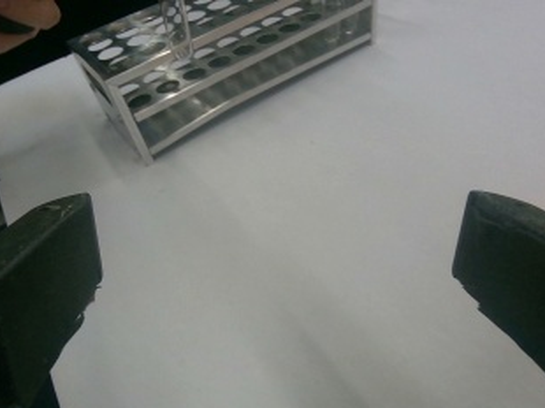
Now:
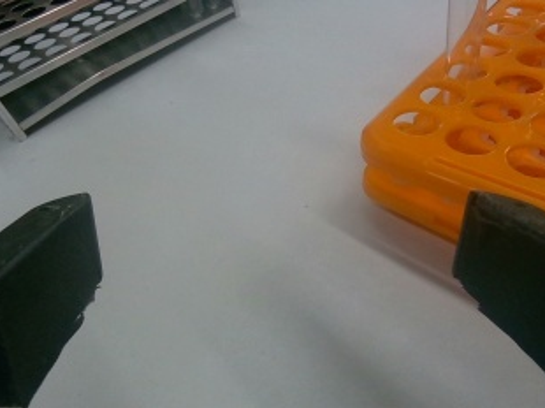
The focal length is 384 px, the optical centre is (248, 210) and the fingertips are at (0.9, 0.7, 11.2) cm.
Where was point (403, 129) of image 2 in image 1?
out of view
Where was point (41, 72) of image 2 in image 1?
[175, 100]
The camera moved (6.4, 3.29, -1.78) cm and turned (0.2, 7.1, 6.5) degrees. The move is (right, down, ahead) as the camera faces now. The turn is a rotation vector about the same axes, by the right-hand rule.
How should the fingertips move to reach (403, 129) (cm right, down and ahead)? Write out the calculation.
Same point in image 1: out of view, so can't triangulate
Depth ≈ 15.9 cm
Right of the camera = (x − centre x) × depth / focal length = (403 − 248) × 15.9 / 384 = 6.4 cm
Down from the camera = (y − centre y) × depth / focal length = (129 − 210) × 15.9 / 384 = -3.4 cm
From the fingertips = (right, down, depth) − fingertips = (6.4, -3.4, 15.9) − (0.9, 0.7, 11.2) = (5.5, -4.1, 4.7) cm
Is that point where the fingertips would close? no
